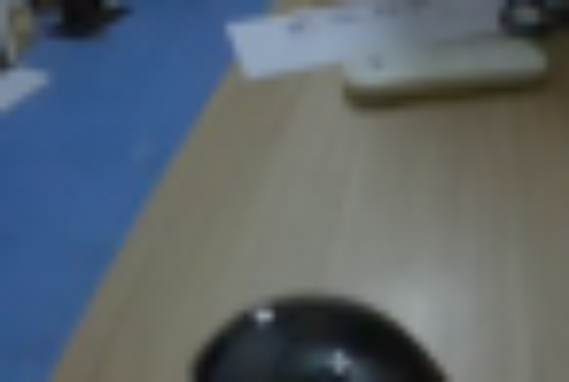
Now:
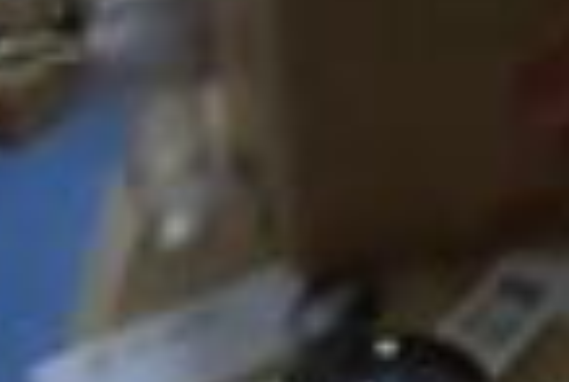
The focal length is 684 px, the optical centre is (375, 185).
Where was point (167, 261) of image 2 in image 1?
out of view
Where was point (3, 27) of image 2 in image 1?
out of view
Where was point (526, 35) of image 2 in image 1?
out of view
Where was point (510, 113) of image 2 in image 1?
out of view
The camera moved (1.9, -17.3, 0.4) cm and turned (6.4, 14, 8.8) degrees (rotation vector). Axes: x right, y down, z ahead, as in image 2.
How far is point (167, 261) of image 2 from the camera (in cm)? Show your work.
Match in image 1: out of view, so can't triangulate
Estimated depth ≈ 56.7 cm
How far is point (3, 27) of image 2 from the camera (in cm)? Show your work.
Match in image 1: out of view, so can't triangulate
Estimated depth ≈ 278.8 cm
